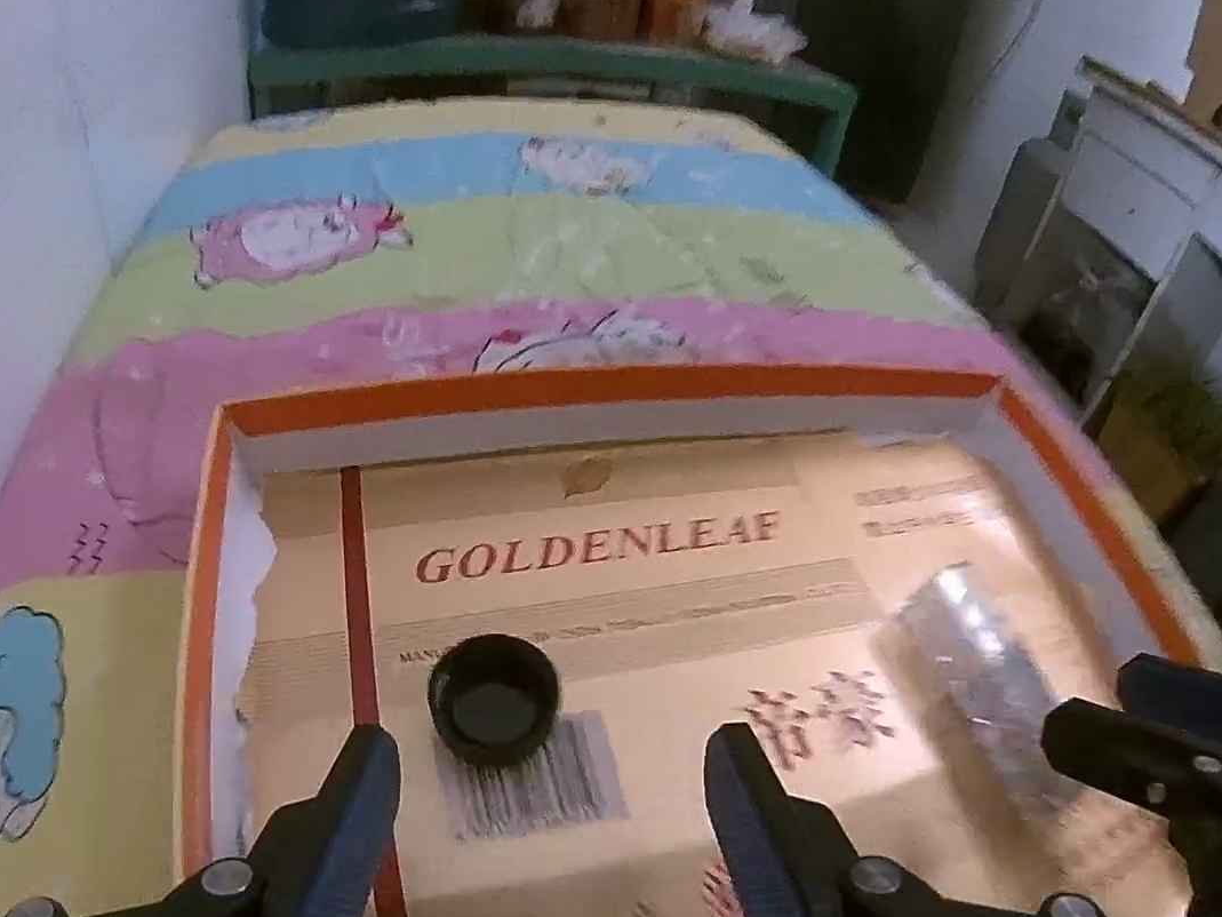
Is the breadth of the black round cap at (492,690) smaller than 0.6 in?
No.
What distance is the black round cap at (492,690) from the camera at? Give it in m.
0.163 m.
